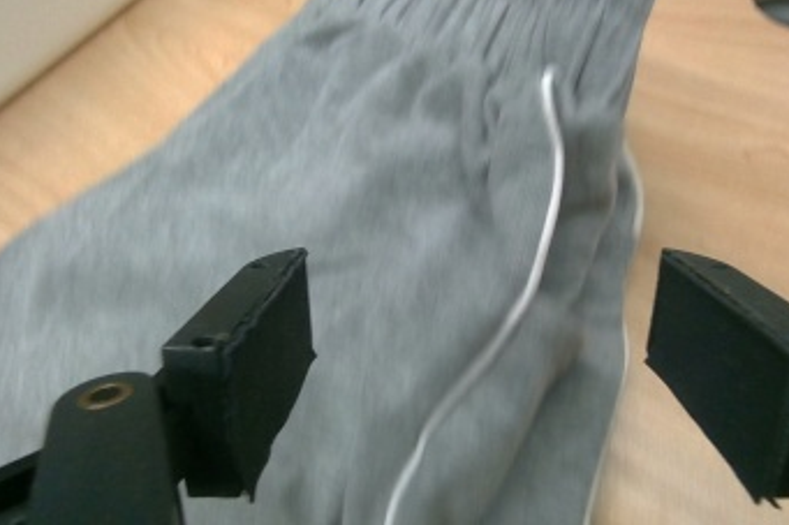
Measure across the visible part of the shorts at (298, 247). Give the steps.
Physical size ≈ 24.3 cm
Edges: (8, 247), (635, 247)
Size in the image = 635 - 8 = 627 px
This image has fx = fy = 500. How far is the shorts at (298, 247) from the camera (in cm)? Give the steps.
Distance from the camera = focal length * physical size / size in the image = 500 * 24.3 / 627 = 19.4 cm
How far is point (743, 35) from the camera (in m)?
0.22
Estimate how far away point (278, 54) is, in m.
0.24
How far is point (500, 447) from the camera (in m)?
0.13
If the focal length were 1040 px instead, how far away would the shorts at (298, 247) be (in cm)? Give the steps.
Distance from the camera = focal length * physical size / size in the image = 1040 * 24.3 / 627 = 40.3 cm
